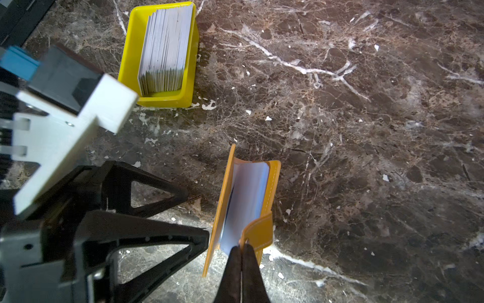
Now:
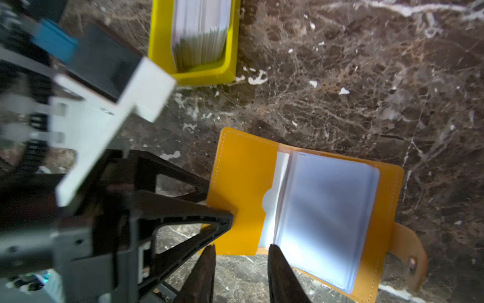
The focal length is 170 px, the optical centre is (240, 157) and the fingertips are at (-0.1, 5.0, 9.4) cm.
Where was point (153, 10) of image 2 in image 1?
[125, 46]
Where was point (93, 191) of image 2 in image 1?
[62, 192]
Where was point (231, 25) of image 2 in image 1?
[186, 66]
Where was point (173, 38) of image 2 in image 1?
[140, 69]
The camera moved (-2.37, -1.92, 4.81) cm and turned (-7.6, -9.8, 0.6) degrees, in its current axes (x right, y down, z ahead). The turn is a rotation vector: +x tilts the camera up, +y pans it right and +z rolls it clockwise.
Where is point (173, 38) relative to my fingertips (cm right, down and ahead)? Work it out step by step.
Same point in image 1: (140, 69)
Lens distortion: small, but non-square pixels can throw off triangulation
Depth by eye ≈ 16.0 cm
Right of the camera ≈ -6.3 cm
Down from the camera ≈ -10.5 cm
From the fingertips = (right, down, depth) - fingertips = (-6.3, -10.5, 16.0) - (-0.1, 5.0, 9.4) = (-6.2, -15.5, 6.6) cm
Between the fingers? no
